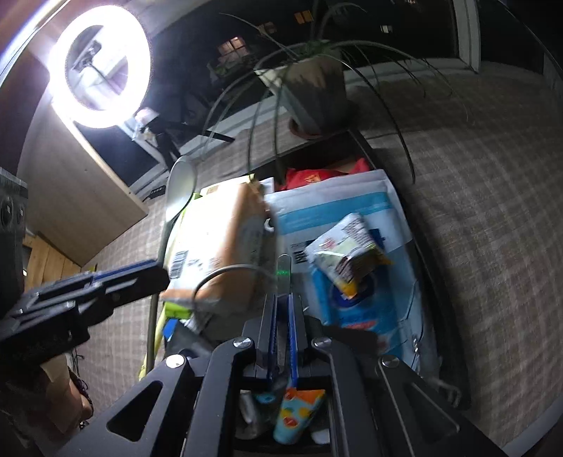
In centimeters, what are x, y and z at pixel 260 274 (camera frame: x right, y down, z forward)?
(-1.5, 2.6, 15.7)

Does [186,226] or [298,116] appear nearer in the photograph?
[186,226]

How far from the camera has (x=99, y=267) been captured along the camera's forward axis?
476 millimetres

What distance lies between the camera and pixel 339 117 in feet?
0.979

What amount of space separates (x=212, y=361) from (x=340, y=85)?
0.343 meters

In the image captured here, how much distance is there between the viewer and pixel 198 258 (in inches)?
6.22

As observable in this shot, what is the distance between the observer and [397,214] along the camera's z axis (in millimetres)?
167

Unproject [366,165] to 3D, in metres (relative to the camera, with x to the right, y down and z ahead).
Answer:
(0.096, -0.084, 0.224)

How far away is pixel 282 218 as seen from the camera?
190mm

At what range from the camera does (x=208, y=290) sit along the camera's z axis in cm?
13.8

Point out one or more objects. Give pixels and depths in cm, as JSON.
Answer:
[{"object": "thin flat metal strip", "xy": [283, 274], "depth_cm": 14.0}]

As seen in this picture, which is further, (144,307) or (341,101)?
(144,307)

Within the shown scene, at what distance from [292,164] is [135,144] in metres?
0.411

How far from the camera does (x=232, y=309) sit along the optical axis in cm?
14.9

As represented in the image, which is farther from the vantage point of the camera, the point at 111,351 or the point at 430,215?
the point at 111,351

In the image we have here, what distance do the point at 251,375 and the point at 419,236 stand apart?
0.168 meters

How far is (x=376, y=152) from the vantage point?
0.274 m

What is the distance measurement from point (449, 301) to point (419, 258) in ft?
0.148
